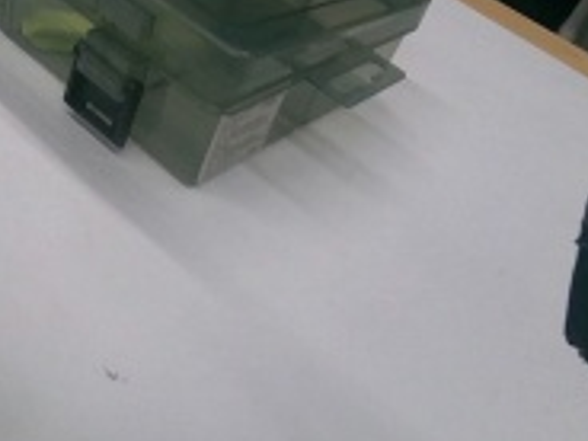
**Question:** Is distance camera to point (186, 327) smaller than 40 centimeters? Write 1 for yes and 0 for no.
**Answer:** 1

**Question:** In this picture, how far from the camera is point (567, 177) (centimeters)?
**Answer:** roughly 31.5 centimeters

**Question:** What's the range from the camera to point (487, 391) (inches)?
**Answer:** roughly 8.1 inches

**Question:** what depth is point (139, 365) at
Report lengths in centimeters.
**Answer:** roughly 16.8 centimeters

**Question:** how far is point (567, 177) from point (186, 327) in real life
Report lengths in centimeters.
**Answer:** roughly 20.2 centimeters

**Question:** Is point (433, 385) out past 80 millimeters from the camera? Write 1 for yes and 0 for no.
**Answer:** 1

